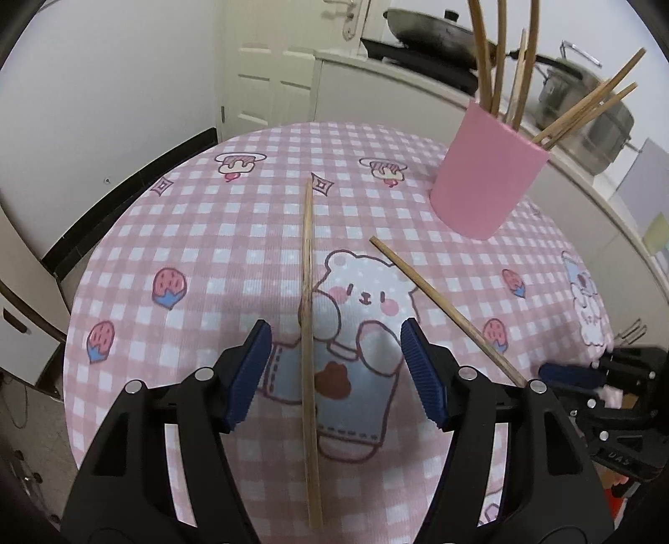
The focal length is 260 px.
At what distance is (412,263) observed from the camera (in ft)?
0.614

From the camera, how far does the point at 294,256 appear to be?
17.4 centimetres

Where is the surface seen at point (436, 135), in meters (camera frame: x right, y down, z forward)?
(0.192, -0.237, 0.435)

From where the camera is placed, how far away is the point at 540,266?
0.214 meters

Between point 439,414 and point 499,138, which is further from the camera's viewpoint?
point 499,138

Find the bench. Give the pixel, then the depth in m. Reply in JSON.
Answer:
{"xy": [209, 234], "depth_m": 0.173}

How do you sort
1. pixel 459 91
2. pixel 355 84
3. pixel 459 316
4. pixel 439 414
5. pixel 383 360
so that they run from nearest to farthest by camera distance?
1. pixel 439 414
2. pixel 383 360
3. pixel 459 316
4. pixel 459 91
5. pixel 355 84

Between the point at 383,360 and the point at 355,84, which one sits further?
the point at 355,84

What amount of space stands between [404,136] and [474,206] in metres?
0.183

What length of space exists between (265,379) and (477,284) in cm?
16.8

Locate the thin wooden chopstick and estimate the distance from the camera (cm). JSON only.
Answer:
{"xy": [308, 334], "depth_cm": 14.2}

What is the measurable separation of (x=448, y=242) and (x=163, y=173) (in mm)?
1610

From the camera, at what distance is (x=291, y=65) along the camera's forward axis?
92.2 centimetres

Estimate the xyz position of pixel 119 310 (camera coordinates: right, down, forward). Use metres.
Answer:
(-0.143, 0.034, 0.123)

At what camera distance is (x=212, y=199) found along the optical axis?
195 mm

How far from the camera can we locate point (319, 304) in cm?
15.6

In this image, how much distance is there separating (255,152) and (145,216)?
0.424 ft

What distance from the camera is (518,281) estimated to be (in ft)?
0.640

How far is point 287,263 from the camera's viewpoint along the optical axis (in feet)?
0.557
